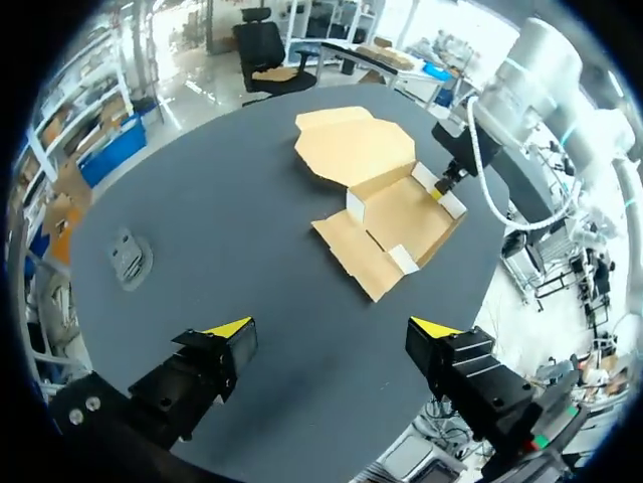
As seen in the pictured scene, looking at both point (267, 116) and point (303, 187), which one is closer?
point (303, 187)

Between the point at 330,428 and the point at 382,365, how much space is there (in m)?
0.111

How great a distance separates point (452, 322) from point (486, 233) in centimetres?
25.9

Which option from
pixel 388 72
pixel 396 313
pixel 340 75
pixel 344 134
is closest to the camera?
pixel 396 313

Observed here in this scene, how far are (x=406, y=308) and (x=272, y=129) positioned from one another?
0.437 metres

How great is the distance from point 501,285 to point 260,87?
2.426 meters

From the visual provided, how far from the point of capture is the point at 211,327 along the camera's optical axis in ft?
0.725

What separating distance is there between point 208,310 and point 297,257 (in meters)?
0.142

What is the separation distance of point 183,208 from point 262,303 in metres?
0.207

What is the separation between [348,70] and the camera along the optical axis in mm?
2424

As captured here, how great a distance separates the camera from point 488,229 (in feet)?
1.352

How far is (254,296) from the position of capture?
252mm

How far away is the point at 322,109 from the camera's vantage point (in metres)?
0.471

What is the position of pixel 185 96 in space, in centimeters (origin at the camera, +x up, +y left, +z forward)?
(190.9, 181.6, 162.2)

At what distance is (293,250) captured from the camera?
0.950 ft

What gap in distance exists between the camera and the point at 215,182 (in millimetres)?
312

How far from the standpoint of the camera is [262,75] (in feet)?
3.676

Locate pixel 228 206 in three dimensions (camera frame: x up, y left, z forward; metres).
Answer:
(0.066, 0.160, 0.298)

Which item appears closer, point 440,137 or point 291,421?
point 291,421

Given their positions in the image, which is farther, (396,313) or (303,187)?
(303,187)

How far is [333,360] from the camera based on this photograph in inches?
9.35

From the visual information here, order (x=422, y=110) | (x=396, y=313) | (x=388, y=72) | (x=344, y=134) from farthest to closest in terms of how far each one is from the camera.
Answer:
(x=388, y=72) → (x=422, y=110) → (x=344, y=134) → (x=396, y=313)

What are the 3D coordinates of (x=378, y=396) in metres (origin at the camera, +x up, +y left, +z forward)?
(-0.195, -0.063, 0.225)
